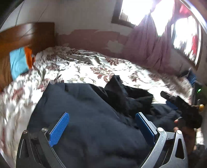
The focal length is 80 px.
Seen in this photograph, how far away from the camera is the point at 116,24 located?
0.73 meters

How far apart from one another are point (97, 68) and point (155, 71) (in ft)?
2.50

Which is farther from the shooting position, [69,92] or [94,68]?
[94,68]

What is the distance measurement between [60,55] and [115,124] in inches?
34.76

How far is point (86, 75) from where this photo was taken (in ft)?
1.19

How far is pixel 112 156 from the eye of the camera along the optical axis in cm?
11.3

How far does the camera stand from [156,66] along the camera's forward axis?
32.88 inches

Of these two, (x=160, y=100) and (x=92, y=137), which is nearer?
(x=92, y=137)

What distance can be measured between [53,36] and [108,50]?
87.5cm

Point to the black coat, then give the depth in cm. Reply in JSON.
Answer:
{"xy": [90, 122], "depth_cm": 15.7}

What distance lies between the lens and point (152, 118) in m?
0.24

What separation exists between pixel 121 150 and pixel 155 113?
0.23 metres

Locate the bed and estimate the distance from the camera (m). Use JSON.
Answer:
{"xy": [80, 70], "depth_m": 0.393}

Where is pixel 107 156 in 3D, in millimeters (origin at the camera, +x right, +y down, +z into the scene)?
(11, 124, 111)

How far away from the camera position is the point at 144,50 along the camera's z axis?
78.3 centimetres

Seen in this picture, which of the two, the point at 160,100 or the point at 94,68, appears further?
the point at 94,68

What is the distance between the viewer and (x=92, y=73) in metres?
0.39

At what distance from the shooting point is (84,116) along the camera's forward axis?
16.4 centimetres

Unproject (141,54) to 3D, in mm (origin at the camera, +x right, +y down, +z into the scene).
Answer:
(476, -437, 827)
